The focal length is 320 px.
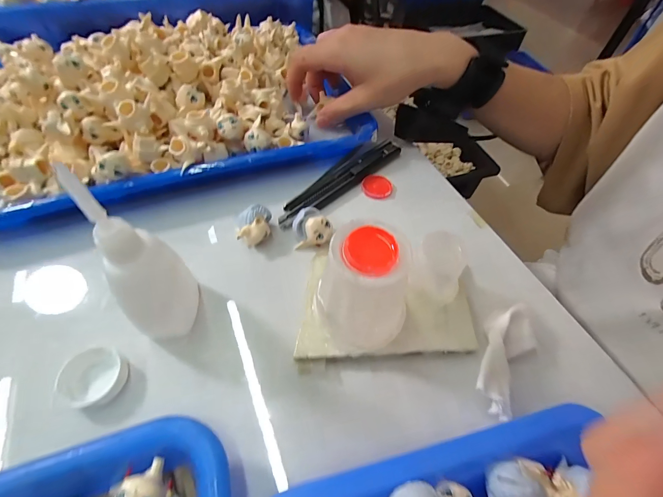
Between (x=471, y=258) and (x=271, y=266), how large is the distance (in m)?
0.144

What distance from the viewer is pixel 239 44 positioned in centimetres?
31.7

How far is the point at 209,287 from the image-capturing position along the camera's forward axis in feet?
0.706

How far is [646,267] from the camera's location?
223 millimetres

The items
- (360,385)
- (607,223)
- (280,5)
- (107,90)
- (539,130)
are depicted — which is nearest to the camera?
(360,385)

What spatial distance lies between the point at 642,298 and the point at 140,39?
1.360 ft

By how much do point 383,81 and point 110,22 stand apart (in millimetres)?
323

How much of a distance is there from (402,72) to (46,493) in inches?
12.44

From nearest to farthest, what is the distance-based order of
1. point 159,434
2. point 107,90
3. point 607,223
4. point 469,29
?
1. point 159,434
2. point 107,90
3. point 607,223
4. point 469,29

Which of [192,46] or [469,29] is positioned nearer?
[192,46]

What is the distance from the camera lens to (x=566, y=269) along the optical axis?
1.026ft

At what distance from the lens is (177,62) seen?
0.847ft

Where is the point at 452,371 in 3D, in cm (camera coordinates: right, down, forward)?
(7.1, 7.2, 18.8)

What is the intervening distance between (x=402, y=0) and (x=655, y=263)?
7.249 feet

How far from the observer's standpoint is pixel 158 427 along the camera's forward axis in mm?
145

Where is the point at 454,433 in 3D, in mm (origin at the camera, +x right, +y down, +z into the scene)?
(63, 95, 166)

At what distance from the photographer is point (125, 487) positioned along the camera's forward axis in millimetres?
131

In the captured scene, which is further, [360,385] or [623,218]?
[623,218]

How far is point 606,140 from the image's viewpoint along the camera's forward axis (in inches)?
10.36

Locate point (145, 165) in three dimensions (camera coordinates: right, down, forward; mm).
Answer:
(-142, -63, 246)

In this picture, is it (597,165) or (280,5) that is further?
(280,5)

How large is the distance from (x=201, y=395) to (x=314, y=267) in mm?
100

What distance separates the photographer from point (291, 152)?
0.852 ft
